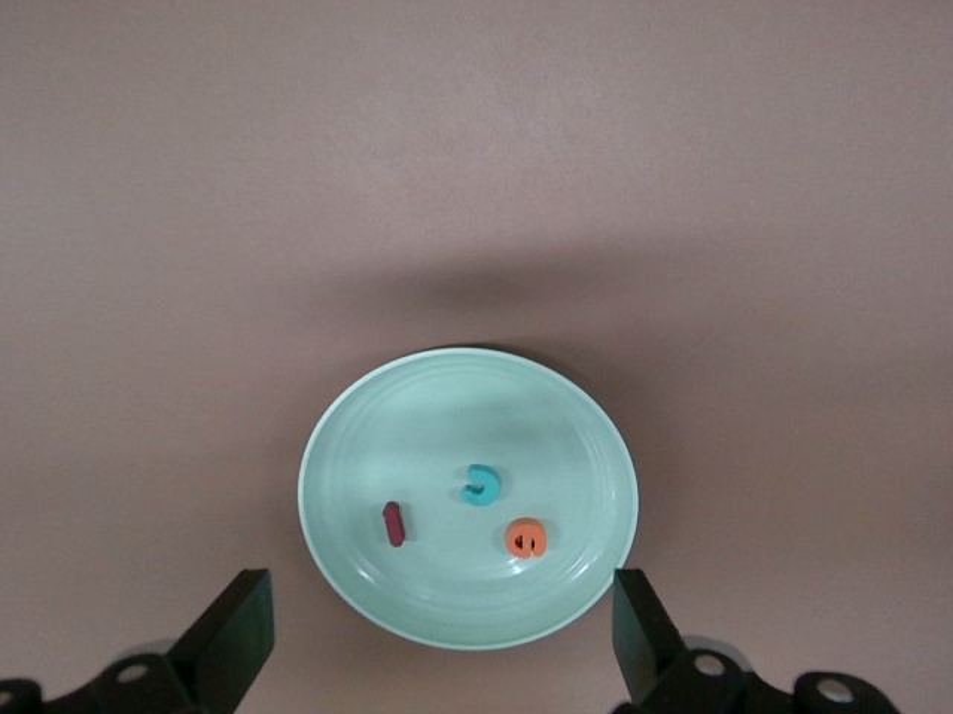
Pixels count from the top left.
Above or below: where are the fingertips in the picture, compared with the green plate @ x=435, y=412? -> Below.
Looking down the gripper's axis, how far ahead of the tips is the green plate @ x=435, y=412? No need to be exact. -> About 18 cm.
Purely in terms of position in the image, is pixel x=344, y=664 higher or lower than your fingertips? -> Lower.
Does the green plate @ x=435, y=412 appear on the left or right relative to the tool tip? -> Left.
